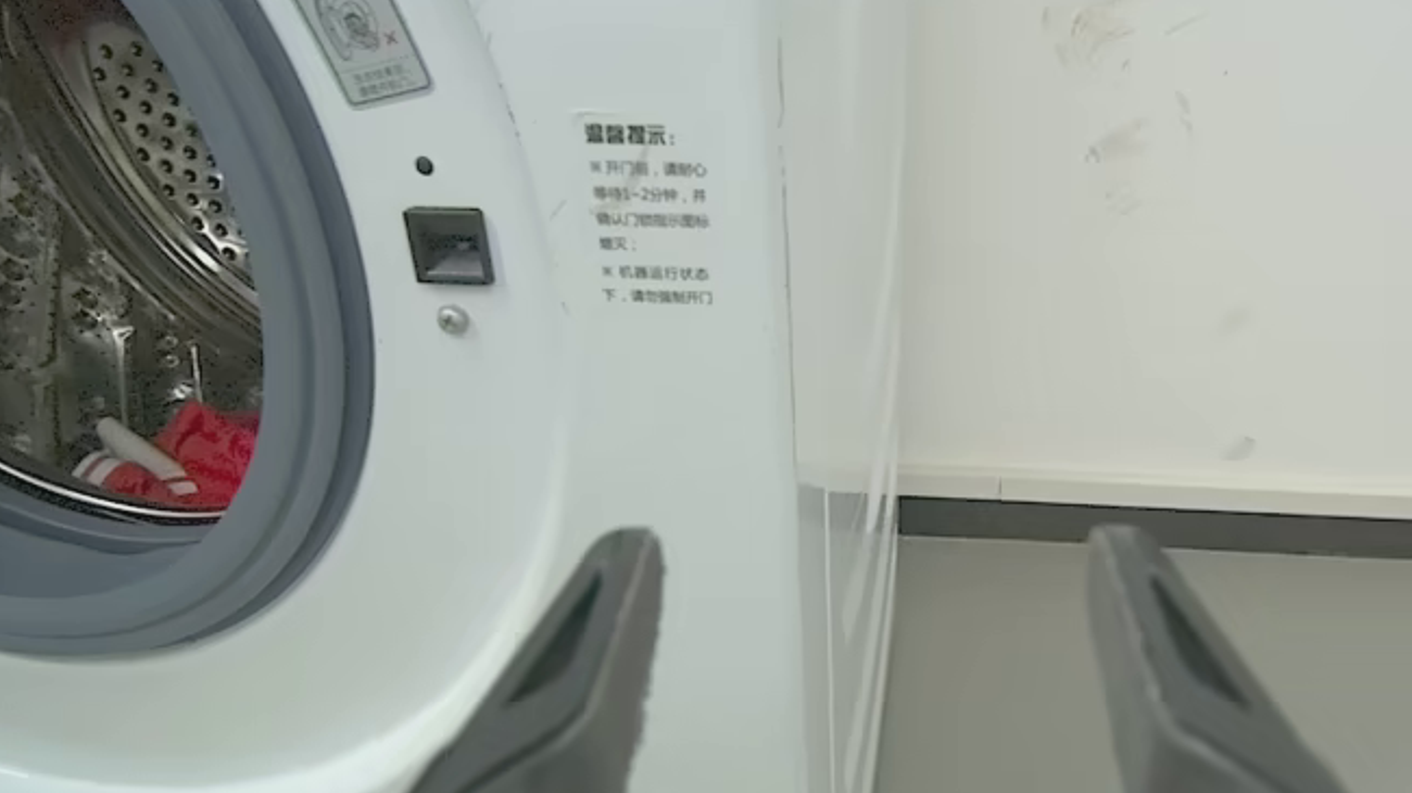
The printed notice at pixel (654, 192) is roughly 1.3 inches across.
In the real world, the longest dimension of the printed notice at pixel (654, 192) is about 2.0 inches.
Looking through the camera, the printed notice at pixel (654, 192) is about 10.8 inches away.
